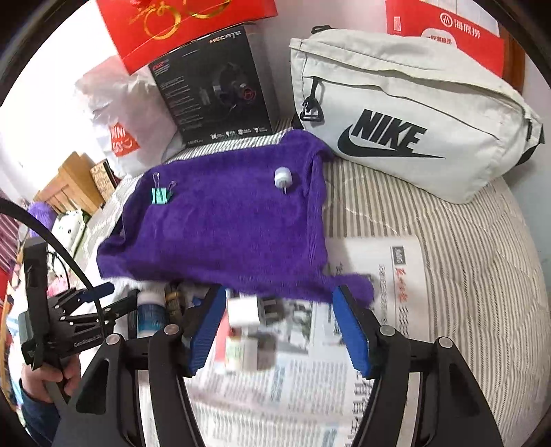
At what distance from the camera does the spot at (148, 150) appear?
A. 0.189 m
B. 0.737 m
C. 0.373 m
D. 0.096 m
C

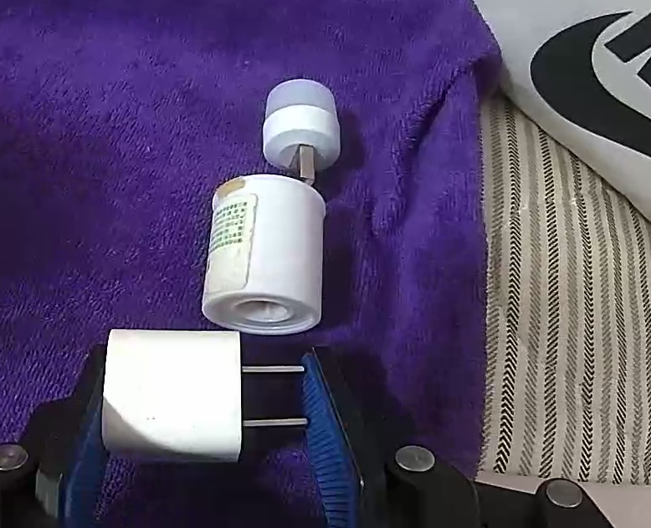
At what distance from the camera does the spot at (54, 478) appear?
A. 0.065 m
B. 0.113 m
A

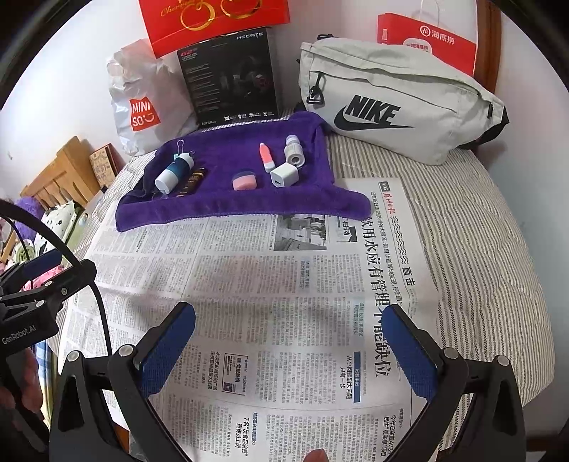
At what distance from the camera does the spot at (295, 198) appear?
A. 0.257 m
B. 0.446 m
A

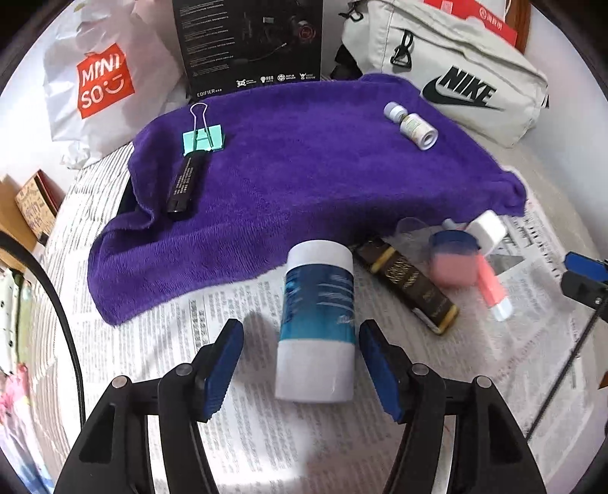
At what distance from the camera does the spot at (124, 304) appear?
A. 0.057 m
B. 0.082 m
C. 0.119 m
C

